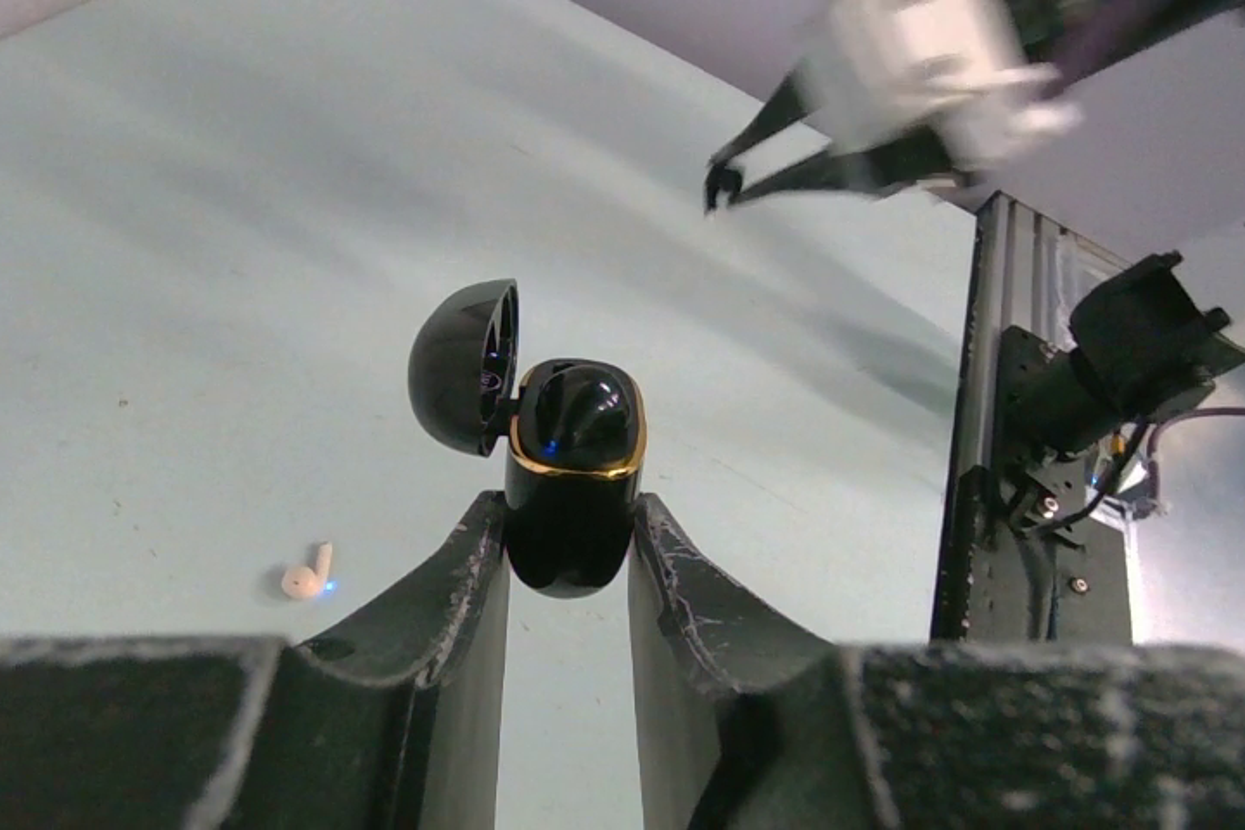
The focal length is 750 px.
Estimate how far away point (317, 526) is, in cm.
37.3
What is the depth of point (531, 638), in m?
0.374
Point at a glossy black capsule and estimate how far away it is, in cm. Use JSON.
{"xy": [576, 433], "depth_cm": 11.5}
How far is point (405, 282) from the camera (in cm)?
47.5
